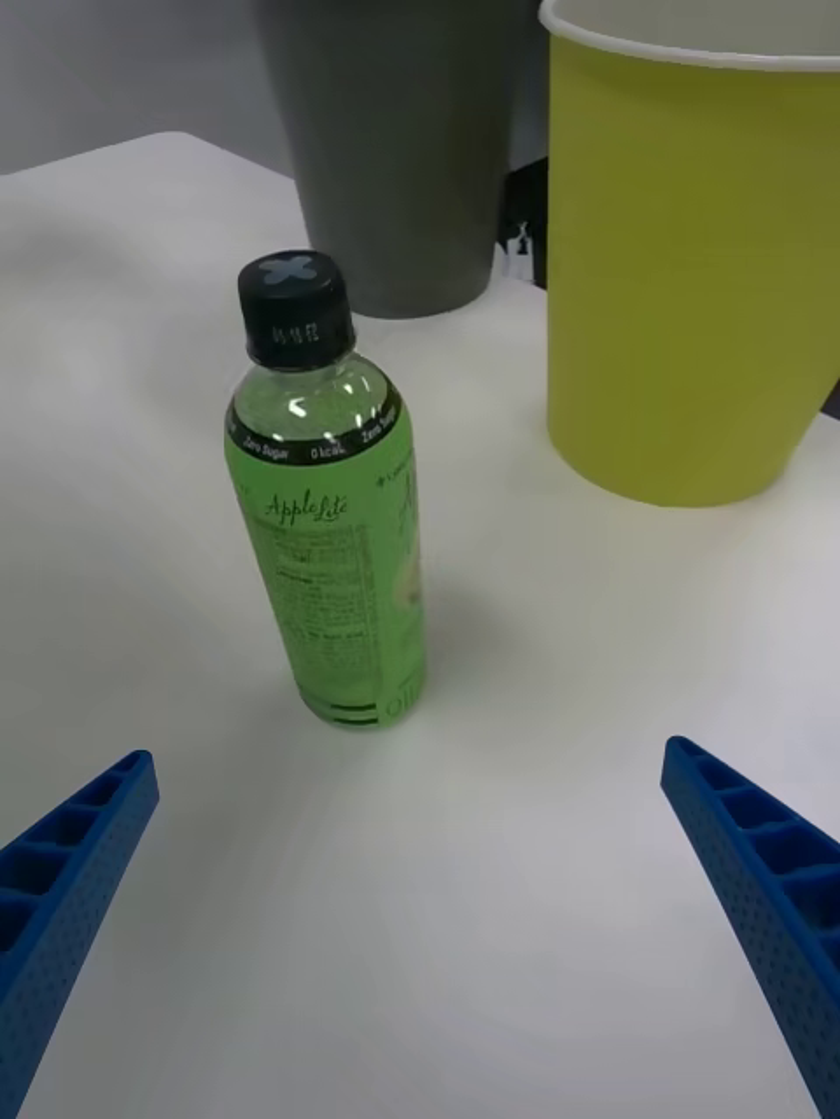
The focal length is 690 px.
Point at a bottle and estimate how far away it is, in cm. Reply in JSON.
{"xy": [319, 460], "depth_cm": 20.4}
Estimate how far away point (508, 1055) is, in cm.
23.3
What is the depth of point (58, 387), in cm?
52.9
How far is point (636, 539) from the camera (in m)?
0.396
